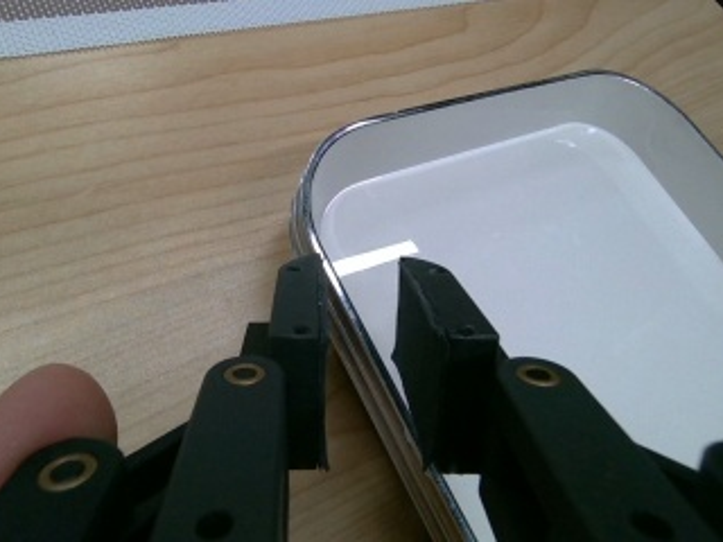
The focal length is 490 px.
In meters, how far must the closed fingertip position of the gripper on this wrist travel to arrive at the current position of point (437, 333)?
0.04

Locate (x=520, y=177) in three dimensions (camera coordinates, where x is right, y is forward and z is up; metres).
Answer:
(0.056, 0.181, 0.034)

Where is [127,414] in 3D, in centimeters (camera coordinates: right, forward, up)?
(-5.3, 10.7, -3.3)

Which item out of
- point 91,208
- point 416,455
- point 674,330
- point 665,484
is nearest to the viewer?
point 665,484

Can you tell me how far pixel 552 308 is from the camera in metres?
0.16

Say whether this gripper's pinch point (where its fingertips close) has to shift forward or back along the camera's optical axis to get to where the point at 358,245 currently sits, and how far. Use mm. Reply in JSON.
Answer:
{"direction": "forward", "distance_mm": 29}

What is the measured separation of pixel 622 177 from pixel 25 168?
200 millimetres

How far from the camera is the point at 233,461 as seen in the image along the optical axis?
5.2cm

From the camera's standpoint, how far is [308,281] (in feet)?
0.29

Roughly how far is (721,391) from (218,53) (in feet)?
0.65

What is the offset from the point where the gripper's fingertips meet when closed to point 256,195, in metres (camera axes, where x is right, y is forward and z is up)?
(-0.031, 0.030, 0.030)

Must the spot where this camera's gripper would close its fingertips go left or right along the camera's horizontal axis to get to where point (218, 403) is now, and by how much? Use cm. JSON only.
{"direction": "left", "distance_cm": 1.8}

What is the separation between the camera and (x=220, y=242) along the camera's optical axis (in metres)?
0.13

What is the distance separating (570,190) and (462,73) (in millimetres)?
65

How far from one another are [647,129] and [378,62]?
0.10 m

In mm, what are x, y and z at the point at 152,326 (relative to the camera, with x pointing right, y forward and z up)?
(-52, 118, -14)

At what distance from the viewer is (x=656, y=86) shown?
252 mm

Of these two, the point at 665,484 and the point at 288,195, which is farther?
the point at 288,195

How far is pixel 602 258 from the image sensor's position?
17.7 cm

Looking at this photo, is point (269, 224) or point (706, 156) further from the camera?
point (706, 156)

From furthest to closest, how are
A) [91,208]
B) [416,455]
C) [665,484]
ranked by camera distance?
[91,208]
[416,455]
[665,484]

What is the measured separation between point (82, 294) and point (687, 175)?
0.20 m

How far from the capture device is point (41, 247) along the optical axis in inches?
4.55

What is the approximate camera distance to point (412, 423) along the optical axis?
0.289 feet

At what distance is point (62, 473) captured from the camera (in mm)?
54

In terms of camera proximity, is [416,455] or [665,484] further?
[416,455]

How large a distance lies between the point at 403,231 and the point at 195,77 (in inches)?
3.29
